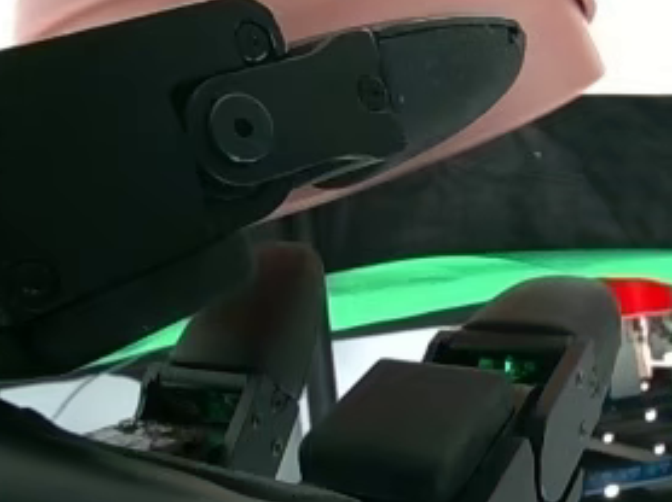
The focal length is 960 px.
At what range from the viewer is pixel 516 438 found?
0.415ft

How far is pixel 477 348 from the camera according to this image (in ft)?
0.475

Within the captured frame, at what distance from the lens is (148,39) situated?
0.295 ft

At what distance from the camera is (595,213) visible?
789 millimetres

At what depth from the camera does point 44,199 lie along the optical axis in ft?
0.275

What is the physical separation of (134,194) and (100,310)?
1.1 centimetres

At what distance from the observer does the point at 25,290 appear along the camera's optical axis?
0.085m

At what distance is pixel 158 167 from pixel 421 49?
45 millimetres

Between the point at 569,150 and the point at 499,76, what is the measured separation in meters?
0.676

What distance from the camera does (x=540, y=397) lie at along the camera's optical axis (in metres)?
0.135

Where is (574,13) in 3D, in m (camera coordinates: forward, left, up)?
(0.172, -0.044, 0.043)

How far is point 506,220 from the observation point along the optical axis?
0.779m

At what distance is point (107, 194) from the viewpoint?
87mm

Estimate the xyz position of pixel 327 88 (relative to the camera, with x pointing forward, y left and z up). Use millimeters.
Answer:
(106, 1, 18)

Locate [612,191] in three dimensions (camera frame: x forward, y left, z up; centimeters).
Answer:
(79.1, -23.4, 5.0)
